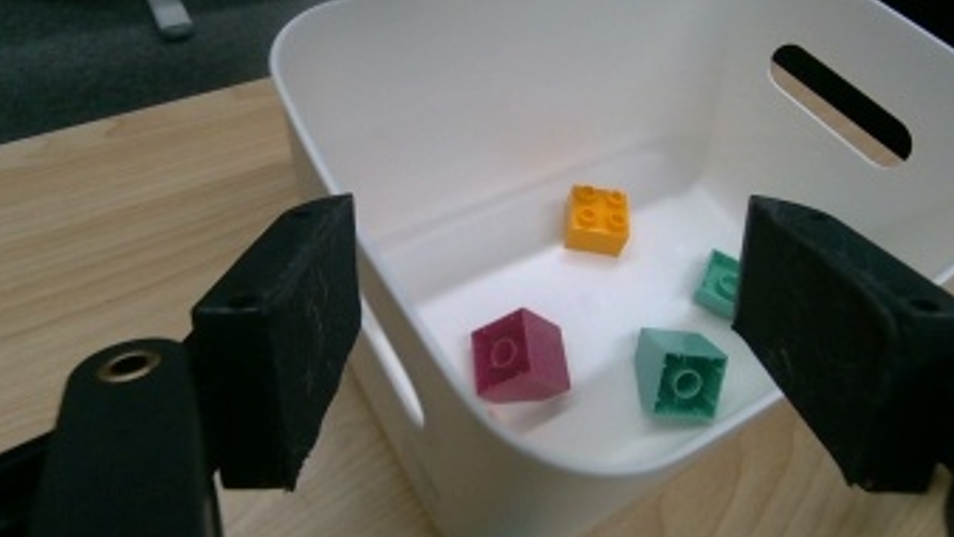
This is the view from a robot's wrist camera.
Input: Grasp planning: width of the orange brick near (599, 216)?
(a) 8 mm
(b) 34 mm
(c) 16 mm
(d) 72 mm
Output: b
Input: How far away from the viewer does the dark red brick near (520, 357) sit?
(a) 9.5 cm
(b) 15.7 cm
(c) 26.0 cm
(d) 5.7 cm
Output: c
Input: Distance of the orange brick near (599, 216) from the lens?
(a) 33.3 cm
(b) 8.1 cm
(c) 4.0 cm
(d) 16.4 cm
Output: a
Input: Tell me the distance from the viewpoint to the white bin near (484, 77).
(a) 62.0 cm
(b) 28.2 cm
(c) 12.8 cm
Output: b
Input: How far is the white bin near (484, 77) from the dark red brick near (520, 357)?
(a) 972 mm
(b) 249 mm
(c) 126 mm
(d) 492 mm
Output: c
